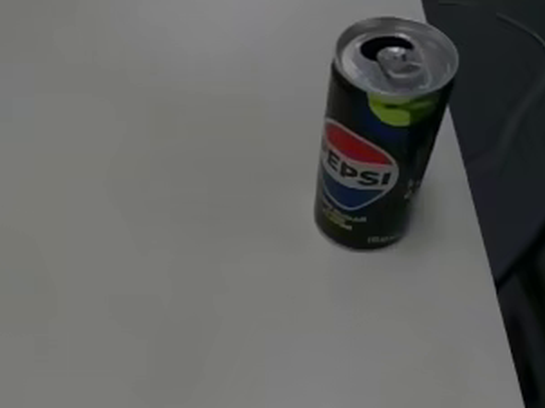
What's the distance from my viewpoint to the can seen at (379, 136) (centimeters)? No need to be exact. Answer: It's roughly 30 cm from the lens.
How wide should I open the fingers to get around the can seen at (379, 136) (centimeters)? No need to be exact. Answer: Best guess: 5 cm.
